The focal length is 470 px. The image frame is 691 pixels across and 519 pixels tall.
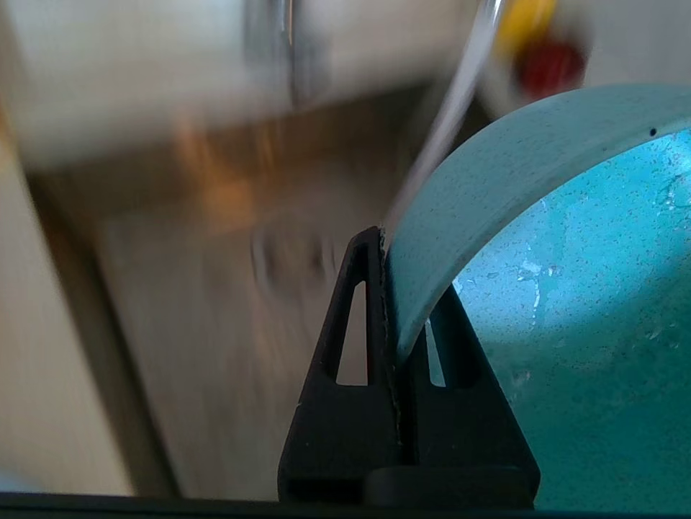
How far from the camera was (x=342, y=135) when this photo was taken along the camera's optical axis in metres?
0.636

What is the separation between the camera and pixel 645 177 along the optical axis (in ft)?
0.415

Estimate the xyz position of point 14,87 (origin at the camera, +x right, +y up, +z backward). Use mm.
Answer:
(-280, 145, -391)

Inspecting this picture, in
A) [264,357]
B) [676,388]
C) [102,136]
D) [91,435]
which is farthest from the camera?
[264,357]

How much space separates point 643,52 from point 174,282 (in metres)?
0.617

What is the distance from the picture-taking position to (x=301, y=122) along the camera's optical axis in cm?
56.0

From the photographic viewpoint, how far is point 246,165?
0.589 m

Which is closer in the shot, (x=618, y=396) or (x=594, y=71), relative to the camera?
(x=618, y=396)

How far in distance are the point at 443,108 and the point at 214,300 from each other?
1.282 ft

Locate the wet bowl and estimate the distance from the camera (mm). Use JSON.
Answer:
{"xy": [598, 303], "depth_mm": 148}

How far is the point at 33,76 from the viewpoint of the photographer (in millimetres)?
399

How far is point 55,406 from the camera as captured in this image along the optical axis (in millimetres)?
316

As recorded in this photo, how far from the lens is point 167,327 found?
55.8 centimetres

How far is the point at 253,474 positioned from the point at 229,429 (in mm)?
58

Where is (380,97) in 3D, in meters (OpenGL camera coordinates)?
(0.043, 0.201, -0.584)

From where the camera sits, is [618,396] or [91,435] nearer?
[618,396]

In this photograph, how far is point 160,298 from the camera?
568 mm

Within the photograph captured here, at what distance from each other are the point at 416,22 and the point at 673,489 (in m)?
0.544
